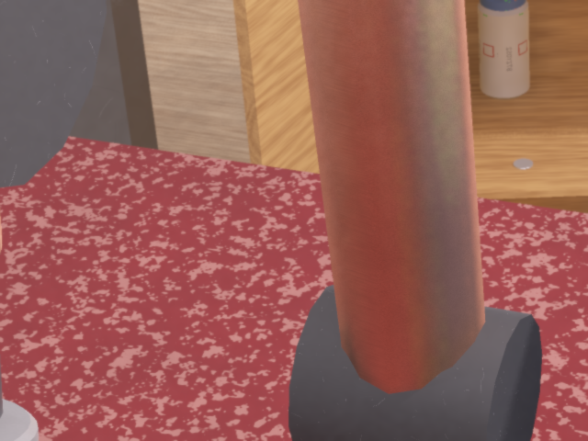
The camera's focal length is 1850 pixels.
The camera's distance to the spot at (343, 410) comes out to 87.0 cm.
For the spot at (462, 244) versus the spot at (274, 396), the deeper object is the spot at (274, 396).
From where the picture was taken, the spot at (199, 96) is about 318.5 cm away.
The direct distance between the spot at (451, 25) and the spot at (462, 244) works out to 11.2 cm.
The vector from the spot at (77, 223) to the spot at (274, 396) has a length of 25.9 cm.
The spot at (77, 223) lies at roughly 131.0 cm from the camera.
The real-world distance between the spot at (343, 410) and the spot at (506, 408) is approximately 7.7 cm.
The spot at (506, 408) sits 86.9 cm from the camera.
